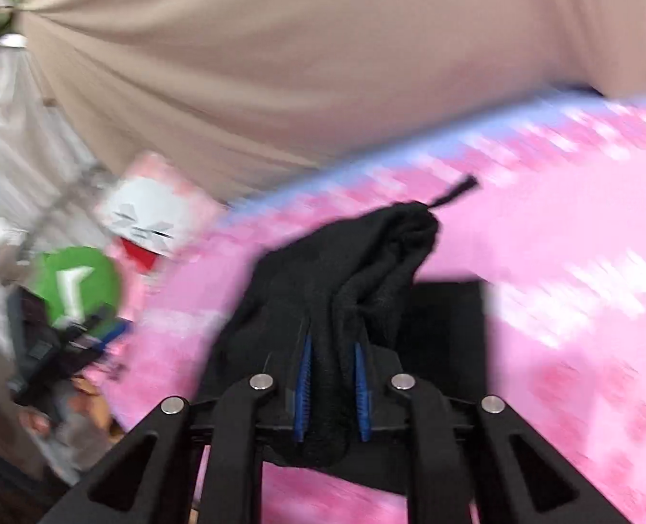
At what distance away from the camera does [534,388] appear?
17.3cm

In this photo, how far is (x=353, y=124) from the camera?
1.729 ft

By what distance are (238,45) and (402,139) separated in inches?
14.46

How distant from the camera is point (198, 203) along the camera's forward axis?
857 millimetres

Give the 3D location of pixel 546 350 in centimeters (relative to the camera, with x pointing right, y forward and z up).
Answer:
(18.6, 18.7, -7.7)

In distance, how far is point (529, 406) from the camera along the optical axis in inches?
6.56

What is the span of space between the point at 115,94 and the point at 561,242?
1.005 meters

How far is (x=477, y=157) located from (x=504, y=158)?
0.166 feet

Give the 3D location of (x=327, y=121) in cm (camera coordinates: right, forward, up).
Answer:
(0.7, 53.0, 27.4)

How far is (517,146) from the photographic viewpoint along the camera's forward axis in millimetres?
371

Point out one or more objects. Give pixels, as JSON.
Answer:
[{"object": "pants", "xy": [373, 263]}, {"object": "bed sheet", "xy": [598, 248]}]

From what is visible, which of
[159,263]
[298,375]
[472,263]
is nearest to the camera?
[298,375]

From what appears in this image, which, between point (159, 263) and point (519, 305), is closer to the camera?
point (519, 305)

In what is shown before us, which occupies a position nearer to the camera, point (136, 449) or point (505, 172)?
point (136, 449)

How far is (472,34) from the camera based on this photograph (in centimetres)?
30.4

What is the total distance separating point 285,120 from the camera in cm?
54.8

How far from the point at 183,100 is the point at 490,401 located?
73.6cm

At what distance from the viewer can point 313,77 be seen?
1.441 ft
